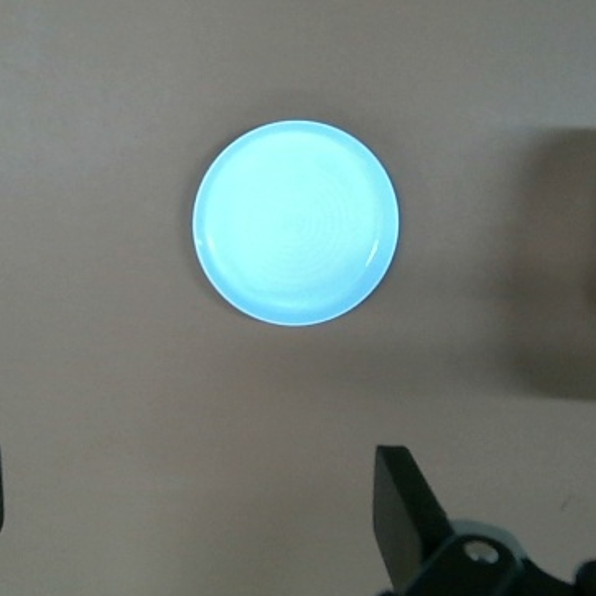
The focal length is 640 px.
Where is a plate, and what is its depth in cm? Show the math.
Position in the image: (296, 209)
Opposite edges: (193, 223), (399, 223)
Size in pixels = 399 − 193 = 206 px
Actual size ≈ 18.6 cm
Distance = focal length × actual size / size in pixels = 640 × 18.6 / 206 = 57.8 cm
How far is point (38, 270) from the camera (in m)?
0.592
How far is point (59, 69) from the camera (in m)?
0.577
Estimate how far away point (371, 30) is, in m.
0.577
